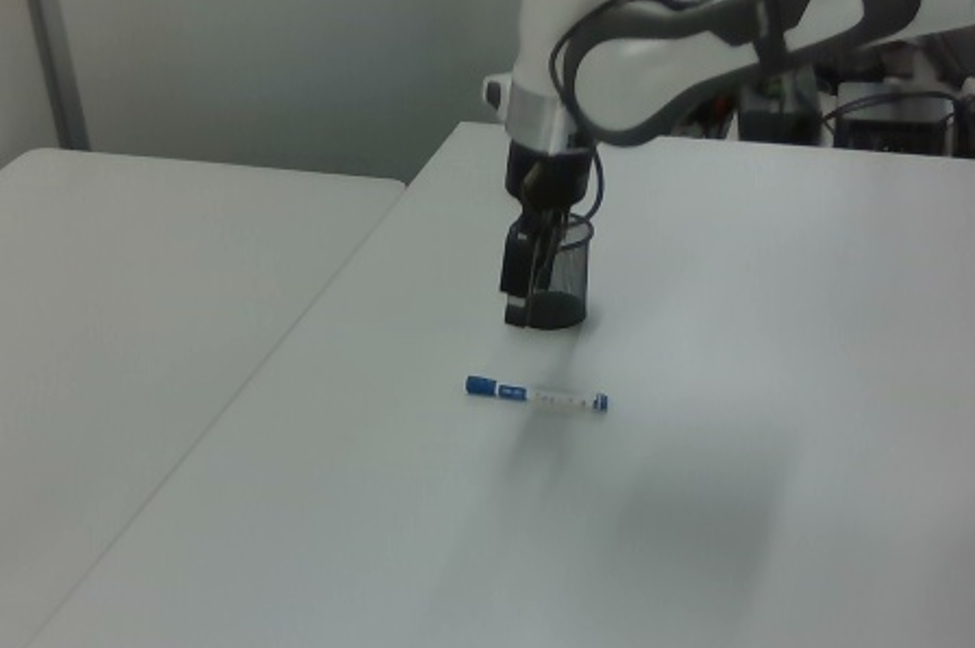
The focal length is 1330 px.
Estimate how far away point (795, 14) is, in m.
0.923
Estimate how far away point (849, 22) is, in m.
0.914
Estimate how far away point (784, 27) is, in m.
0.929
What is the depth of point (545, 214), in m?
1.189
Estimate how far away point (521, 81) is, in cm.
112.4
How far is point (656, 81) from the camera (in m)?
0.975
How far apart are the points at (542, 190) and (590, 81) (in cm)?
18.0
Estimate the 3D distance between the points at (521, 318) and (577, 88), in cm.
27.3
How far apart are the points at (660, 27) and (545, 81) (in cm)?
15.6
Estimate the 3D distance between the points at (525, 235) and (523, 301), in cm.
7.3
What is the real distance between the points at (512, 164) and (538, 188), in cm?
3.4
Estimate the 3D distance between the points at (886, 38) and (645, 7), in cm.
17.8
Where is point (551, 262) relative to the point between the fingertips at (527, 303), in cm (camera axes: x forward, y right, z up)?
0.8, 2.4, 4.1
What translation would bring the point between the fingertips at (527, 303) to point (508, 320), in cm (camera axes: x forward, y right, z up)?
-3.8, -2.3, -2.1
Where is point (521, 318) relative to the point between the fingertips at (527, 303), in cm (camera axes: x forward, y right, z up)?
-4.5, -1.1, -2.0
